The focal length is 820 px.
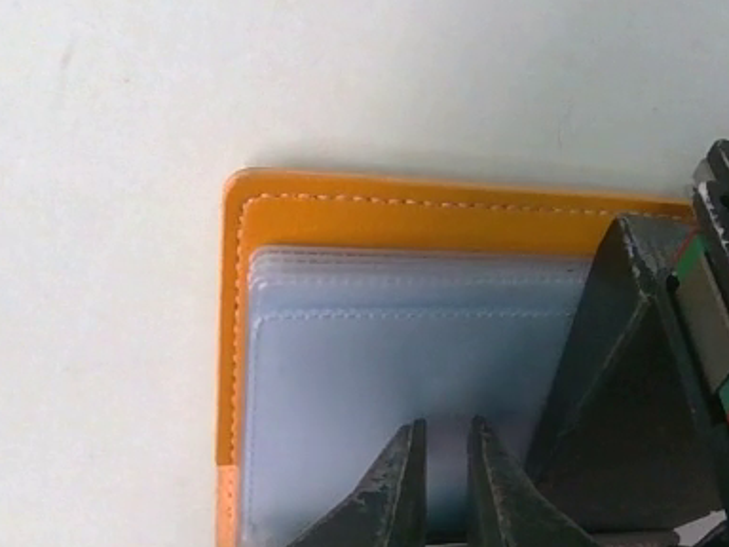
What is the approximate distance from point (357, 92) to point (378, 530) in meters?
0.074

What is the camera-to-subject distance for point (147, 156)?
13.7 centimetres

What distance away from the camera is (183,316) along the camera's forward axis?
14.8cm

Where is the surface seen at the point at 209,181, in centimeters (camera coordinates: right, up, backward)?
(-2.5, 1.5, -13.9)

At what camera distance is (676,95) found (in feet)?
0.470

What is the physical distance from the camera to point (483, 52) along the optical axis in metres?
0.137

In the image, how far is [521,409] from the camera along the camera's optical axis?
6.07 inches

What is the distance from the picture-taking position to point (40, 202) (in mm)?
137

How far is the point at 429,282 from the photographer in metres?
0.141

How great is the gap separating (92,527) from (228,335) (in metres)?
0.050

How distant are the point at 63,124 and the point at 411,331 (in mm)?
64

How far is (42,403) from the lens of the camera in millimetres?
151

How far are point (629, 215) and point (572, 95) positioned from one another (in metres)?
0.023

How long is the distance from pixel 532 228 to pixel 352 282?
0.035 metres

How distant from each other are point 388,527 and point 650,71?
0.306 ft

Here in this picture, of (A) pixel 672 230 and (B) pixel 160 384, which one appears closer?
(A) pixel 672 230

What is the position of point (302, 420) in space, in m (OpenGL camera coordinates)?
(-0.011, -0.027, -0.149)

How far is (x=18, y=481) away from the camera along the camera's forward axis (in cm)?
15.7

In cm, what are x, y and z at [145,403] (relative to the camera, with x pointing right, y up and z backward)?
(-4.0, -2.4, -15.4)
